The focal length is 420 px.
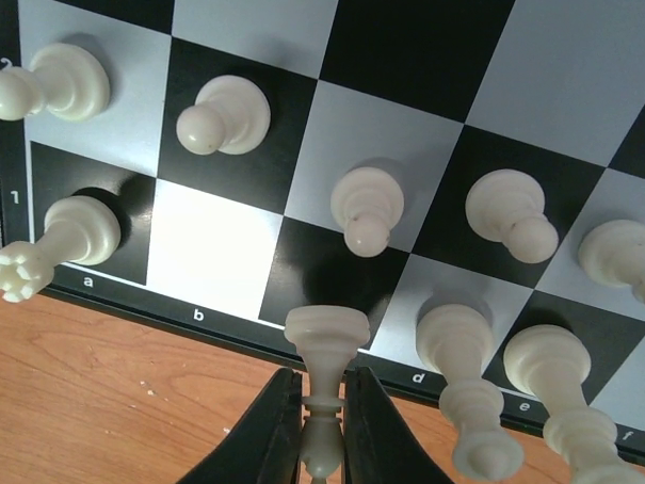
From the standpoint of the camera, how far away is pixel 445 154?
0.09 m

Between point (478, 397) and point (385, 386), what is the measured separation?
3.9 cm

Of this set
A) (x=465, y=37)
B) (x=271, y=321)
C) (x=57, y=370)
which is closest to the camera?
(x=465, y=37)

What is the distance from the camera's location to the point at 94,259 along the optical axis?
0.10 metres

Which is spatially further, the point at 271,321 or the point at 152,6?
the point at 271,321

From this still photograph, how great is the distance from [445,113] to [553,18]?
25mm

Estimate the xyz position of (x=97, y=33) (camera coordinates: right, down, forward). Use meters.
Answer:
(-0.047, -0.044, 0.086)

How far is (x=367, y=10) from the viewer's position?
7.9 centimetres

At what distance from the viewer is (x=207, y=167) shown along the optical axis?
96 mm

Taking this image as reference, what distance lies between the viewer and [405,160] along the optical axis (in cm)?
9.0

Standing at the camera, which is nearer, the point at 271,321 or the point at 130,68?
the point at 130,68

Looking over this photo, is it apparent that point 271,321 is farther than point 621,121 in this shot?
Yes

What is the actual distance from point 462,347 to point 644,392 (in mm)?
58

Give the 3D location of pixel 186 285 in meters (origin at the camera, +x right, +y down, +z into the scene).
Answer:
(-0.036, 0.011, 0.111)

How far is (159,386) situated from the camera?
152 mm

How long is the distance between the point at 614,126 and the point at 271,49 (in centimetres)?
7.1

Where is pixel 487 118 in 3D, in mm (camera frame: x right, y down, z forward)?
(34, -25, 85)

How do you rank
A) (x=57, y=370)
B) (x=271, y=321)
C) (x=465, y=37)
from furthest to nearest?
(x=57, y=370) > (x=271, y=321) > (x=465, y=37)

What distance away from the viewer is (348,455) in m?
0.08

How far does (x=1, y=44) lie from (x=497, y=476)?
0.13m

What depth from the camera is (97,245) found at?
0.10 metres

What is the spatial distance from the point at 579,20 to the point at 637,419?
0.11m

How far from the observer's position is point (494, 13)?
0.08 m
